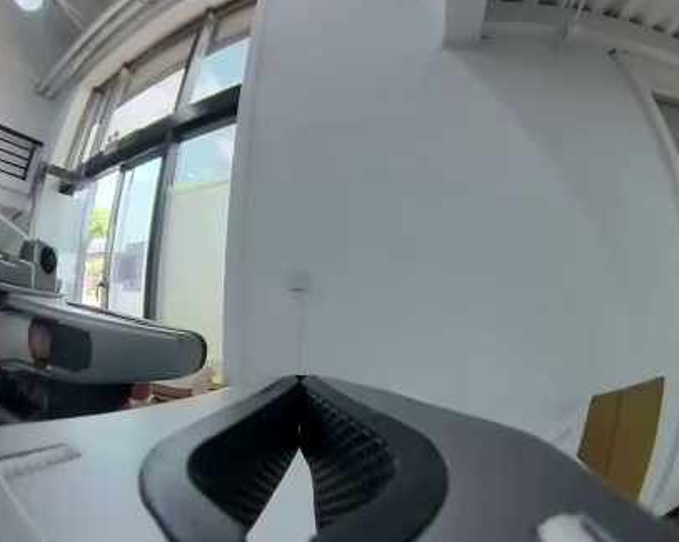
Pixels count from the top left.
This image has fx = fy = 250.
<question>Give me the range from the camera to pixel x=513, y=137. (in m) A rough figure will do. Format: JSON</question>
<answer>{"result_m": 0.94}</answer>
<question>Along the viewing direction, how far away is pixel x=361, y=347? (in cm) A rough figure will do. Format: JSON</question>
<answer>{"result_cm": 100}</answer>
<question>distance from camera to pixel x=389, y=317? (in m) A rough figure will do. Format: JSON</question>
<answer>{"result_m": 0.99}</answer>
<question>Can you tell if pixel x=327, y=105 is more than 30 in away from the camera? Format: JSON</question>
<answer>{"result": true}</answer>
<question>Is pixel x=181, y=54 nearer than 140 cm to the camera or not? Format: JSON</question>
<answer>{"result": false}</answer>
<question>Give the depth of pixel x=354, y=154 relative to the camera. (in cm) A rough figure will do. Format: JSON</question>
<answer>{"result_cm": 108}</answer>
